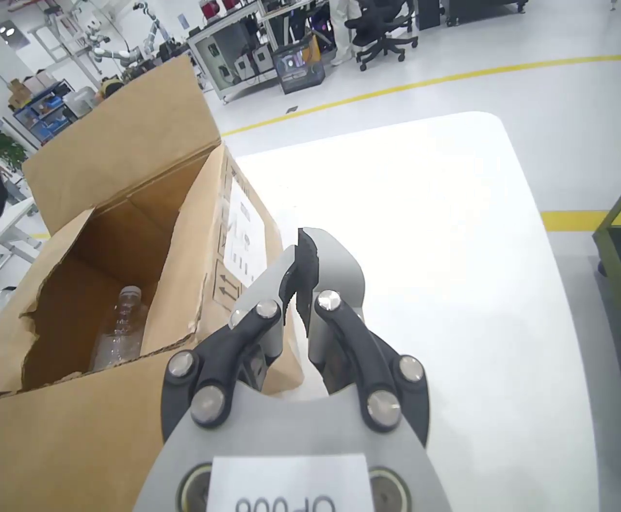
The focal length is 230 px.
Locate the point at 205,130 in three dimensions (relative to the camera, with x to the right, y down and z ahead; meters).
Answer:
(-0.110, -0.133, 0.258)

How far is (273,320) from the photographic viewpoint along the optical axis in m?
0.082

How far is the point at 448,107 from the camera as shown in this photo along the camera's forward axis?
4.762 ft

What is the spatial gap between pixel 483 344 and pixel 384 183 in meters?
0.250

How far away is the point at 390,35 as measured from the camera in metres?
2.231

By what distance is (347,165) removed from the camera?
423 mm

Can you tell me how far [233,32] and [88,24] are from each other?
3836 mm

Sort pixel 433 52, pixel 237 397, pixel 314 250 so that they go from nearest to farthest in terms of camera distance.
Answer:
pixel 237 397, pixel 314 250, pixel 433 52

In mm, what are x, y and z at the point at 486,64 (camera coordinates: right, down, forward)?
(1404, -1409, 1614)

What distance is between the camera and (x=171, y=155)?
0.897 ft

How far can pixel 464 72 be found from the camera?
164.0 centimetres

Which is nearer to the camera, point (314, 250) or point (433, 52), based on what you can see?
point (314, 250)

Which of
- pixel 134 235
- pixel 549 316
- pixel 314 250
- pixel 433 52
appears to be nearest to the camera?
pixel 314 250

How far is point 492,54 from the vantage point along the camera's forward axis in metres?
1.664

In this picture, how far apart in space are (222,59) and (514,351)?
12.903ft

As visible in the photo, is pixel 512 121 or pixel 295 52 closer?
pixel 512 121

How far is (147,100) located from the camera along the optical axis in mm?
264

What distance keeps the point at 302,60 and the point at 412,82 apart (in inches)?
47.43

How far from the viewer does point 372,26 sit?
2056mm

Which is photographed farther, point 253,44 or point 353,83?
point 253,44

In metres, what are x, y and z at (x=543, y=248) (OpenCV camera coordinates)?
(0.248, 0.001, 0.222)

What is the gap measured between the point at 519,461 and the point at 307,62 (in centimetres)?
303.4

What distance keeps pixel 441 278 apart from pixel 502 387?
0.108 m
